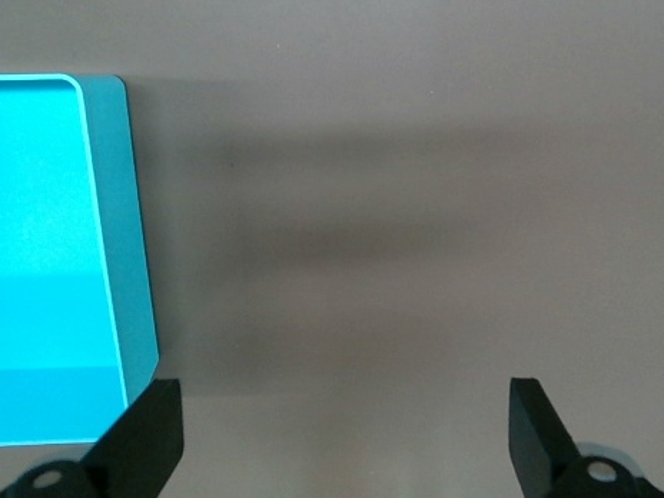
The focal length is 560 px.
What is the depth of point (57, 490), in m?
0.100
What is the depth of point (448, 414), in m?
0.612
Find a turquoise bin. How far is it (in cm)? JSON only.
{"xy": [39, 349], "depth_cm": 56.9}
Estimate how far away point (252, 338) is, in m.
0.575
